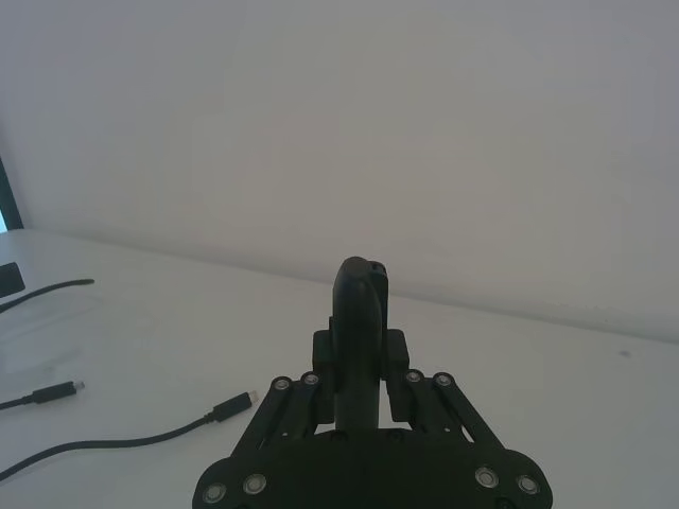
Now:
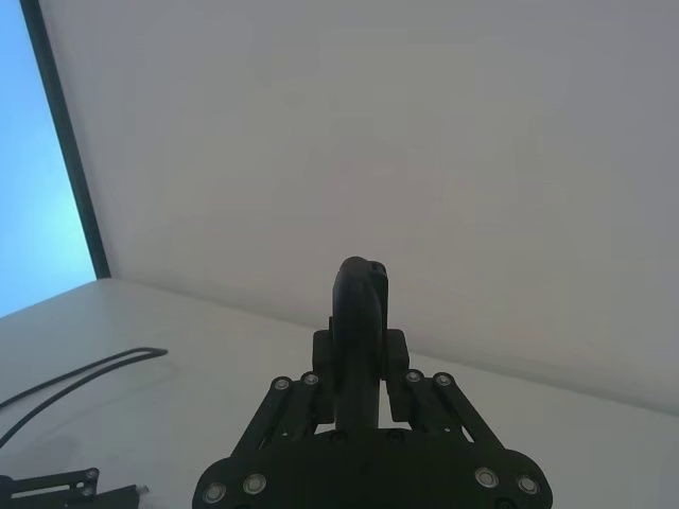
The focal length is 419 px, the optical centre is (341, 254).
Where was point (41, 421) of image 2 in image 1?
out of view
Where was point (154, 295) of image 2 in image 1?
[74, 243]
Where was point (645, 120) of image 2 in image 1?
[490, 84]
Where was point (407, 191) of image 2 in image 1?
[312, 140]
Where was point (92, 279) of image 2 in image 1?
[4, 230]
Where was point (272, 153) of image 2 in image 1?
[189, 103]
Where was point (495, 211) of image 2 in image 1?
[383, 158]
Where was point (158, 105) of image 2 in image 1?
[70, 51]
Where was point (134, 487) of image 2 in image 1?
[72, 383]
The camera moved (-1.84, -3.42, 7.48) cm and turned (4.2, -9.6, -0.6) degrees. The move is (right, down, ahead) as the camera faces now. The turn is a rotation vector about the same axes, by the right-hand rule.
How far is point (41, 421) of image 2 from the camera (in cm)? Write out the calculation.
Same point in image 1: out of view, so can't triangulate
Depth by eye: about 38.1 cm
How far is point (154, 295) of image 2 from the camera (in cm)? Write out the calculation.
Same point in image 1: (74, 243)
Lens distortion: small
Corrected for the turn = (74, 243) rotated by (-4.2, 9.6, 0.6) degrees = (164, 271)
Parallax in y = 271 - 295 = -24 px
Pixels from centre = 271 - 254 = 17 px
Depth = (focal length * move down - pixels from centre * move ahead) / parallax = (419 * (-3.42) - 17 * 7.48) / (-24) = (-1432.98 - 127.16) / (-24) = -1560.14 / (-24) = 65.0 cm
